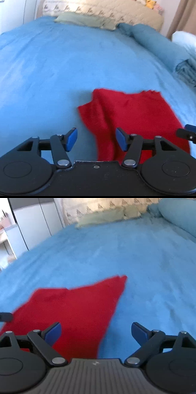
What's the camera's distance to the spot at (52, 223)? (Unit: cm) It's 155.0 centimetres away.
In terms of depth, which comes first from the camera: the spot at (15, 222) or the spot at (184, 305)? The spot at (184, 305) is the nearer one.
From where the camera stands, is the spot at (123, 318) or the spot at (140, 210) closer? The spot at (123, 318) is closer.
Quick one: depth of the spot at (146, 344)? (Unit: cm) It's about 7.3 centimetres away.
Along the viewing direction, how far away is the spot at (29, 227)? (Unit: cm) About 112.0 centimetres.
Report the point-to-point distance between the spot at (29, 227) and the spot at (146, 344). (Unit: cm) About 154.7 centimetres.
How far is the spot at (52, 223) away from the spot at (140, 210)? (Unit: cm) Approximately 123.7 centimetres.
